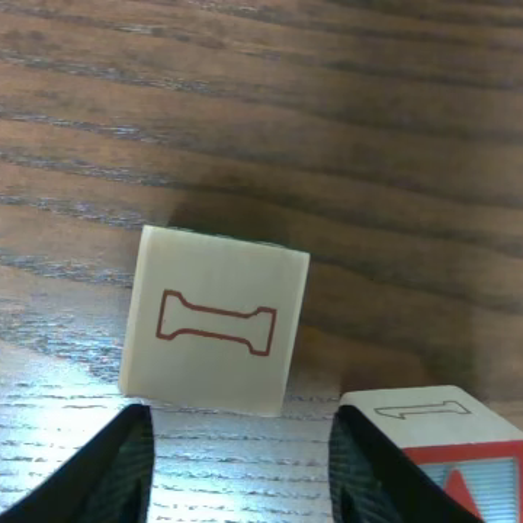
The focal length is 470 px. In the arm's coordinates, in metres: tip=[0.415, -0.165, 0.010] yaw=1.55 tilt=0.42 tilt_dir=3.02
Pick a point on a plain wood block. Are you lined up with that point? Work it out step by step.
Plain wood block: pixel (220, 285)
Spot straight below the gripper: (230, 399)
Error right in the picture: about -0.003 m
Error up in the picture: about 0.030 m
Picture right, in the arm's axes = (cos(yaw), sin(yaw)) = (cos(1.55), sin(1.55)) = (0.021, 1.000)
Picture up, in the arm's axes = (-sin(yaw), cos(yaw)) = (-1.000, 0.021)
Move = error right * picture right + error up * picture up = -0.003 * (0.021, 1.000) + 0.030 * (-1.000, 0.021) = (-0.030, -0.002) m
Target = tip + move = (0.415, -0.165) + (-0.030, -0.002) = (0.385, -0.167) m
Distance to move = sqrt((-0.030)^2 + (-0.002)^2) = 0.030 m
Lined up (within 0.02 m)? 0.030 >= 0.02, so no
